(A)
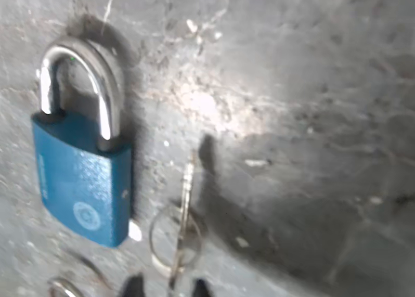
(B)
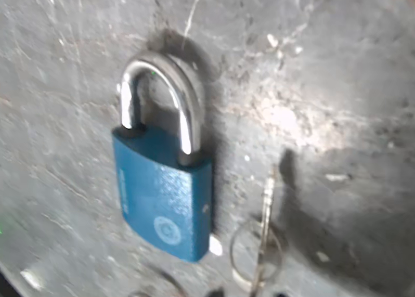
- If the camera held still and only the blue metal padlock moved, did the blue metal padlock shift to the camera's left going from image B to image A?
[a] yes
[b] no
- a
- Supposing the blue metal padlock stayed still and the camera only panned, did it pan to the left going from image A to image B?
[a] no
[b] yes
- b
